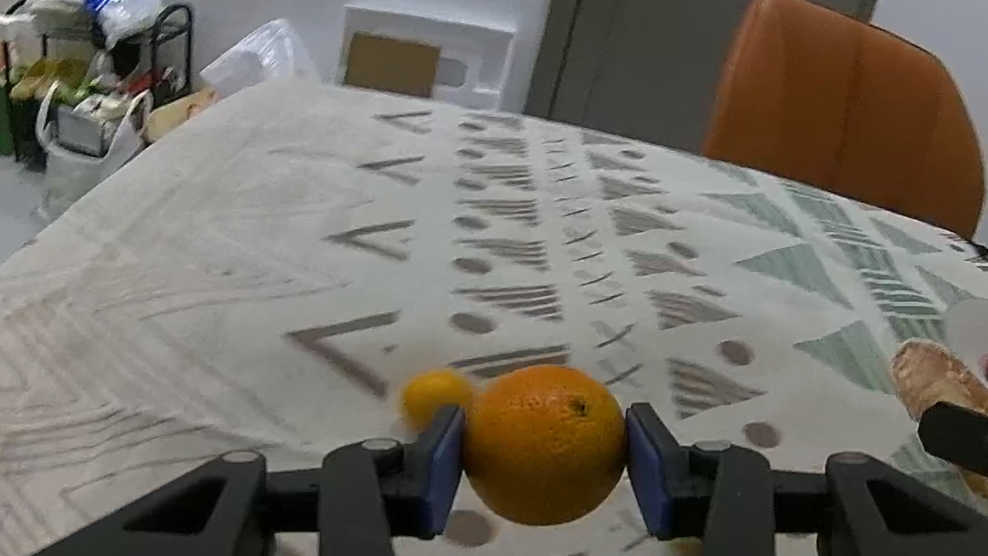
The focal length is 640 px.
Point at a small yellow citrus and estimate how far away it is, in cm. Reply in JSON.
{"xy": [424, 388], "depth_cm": 21.5}
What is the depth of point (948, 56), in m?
1.231
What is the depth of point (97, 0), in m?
1.245
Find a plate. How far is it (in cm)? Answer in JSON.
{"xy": [982, 327], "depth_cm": 33.4}
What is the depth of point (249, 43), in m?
1.387
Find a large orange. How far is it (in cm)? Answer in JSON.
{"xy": [547, 430], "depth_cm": 12.9}
